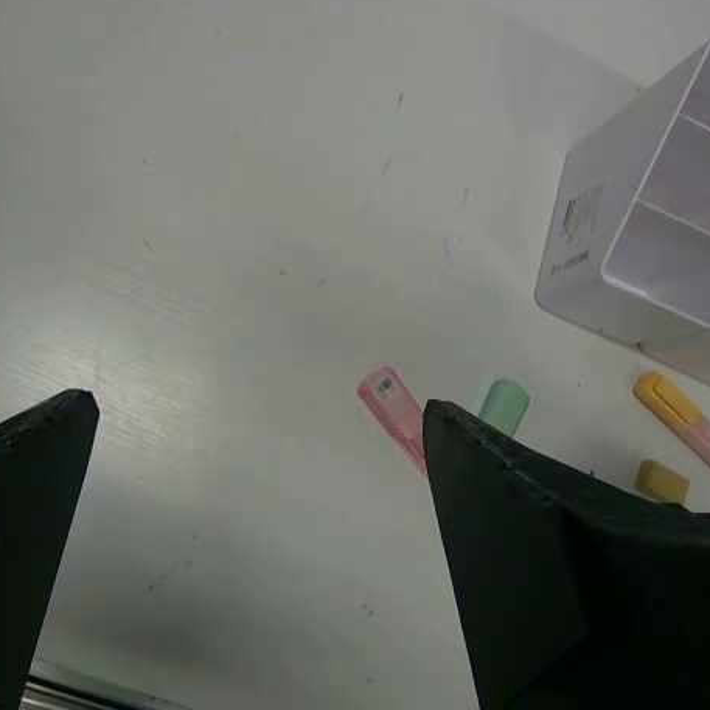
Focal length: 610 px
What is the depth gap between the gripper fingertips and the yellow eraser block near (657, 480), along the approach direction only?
11.7 cm
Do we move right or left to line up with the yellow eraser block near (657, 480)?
Right
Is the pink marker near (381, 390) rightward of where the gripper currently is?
Yes
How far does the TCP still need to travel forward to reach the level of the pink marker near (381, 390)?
14.4 cm
